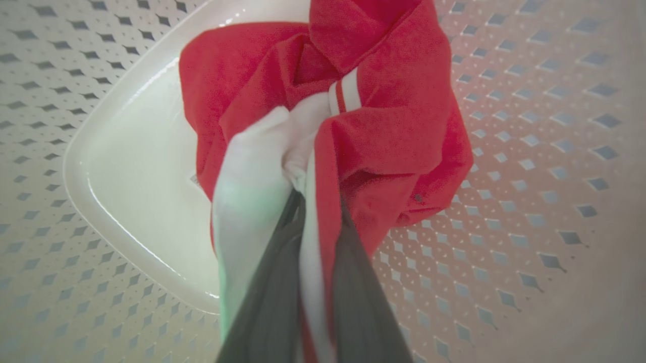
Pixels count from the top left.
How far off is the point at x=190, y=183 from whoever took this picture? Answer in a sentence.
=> The point at x=190, y=183 lies at roughly 7.5 inches from the camera.
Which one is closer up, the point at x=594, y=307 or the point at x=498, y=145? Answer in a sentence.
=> Between the point at x=594, y=307 and the point at x=498, y=145, the lens is nearest to the point at x=594, y=307.
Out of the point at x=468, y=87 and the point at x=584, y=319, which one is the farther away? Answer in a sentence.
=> Between the point at x=468, y=87 and the point at x=584, y=319, the more distant from the lens is the point at x=468, y=87.
